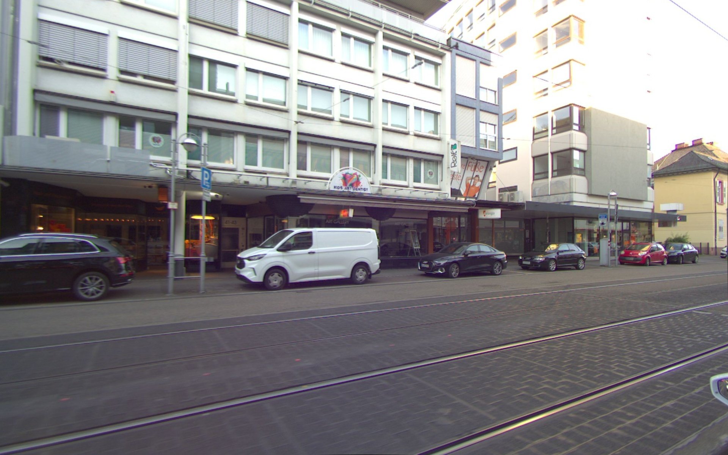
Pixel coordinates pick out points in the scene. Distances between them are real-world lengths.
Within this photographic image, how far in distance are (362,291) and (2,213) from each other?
1142 cm

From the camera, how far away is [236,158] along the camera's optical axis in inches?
616

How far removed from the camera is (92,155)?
12.4 m

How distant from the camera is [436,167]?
21436 mm

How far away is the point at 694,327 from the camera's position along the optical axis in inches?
238

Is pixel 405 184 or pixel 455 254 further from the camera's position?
pixel 405 184

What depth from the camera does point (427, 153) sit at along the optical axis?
68.1 ft

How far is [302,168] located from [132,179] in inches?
271

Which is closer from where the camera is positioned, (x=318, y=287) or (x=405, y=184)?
(x=318, y=287)

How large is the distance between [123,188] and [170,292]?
596 cm

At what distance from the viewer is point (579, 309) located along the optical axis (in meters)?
7.55

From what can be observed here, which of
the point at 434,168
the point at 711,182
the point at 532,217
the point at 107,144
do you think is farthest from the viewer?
the point at 711,182

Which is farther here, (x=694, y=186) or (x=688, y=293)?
(x=694, y=186)

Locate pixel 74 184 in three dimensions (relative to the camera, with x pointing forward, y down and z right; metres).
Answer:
(13.29, -1.57, -10.43)

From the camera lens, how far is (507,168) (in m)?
32.6

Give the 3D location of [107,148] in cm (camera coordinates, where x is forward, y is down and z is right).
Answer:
(1262, -266, -878)

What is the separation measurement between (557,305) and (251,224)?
1631cm

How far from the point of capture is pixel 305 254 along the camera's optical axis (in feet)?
40.3

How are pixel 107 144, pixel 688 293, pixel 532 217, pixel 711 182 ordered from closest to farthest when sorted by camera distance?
pixel 688 293, pixel 107 144, pixel 532 217, pixel 711 182

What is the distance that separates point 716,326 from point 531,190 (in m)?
26.0

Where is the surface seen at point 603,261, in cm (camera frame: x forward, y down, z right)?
(2318, 184, 1468)

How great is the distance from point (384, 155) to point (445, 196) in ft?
14.0

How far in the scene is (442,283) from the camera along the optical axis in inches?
516
